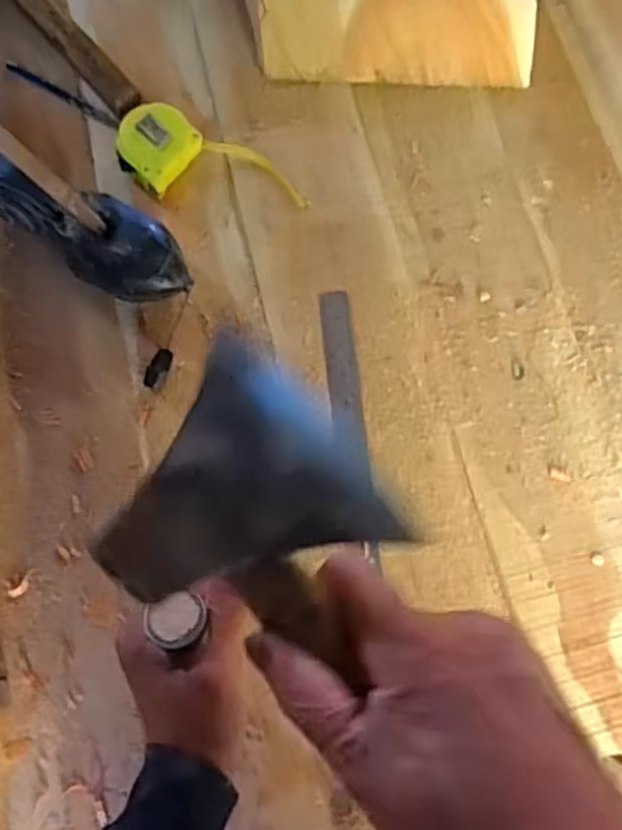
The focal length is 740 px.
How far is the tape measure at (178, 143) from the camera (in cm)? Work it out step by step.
Endpoints: (128, 112), (304, 207)
Real span ≈ 18.2 cm
Span in the image = √((304 - 128)² + (207 - 112)²) = 200 px
Depth = focal length · real span / span in the image = 740 · 18.2 / 200 = 67.3 cm
